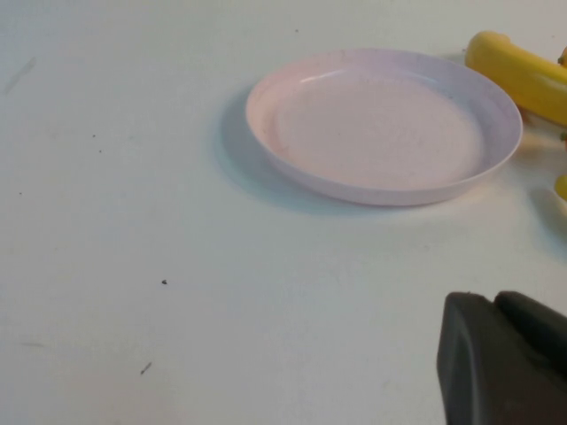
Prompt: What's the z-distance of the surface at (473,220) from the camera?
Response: 31.8 centimetres

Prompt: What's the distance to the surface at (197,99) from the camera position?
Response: 42.0 centimetres

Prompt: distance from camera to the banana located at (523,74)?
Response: 38.6 centimetres

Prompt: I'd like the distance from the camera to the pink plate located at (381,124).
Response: 38.7 centimetres

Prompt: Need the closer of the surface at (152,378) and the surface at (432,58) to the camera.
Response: The surface at (152,378)

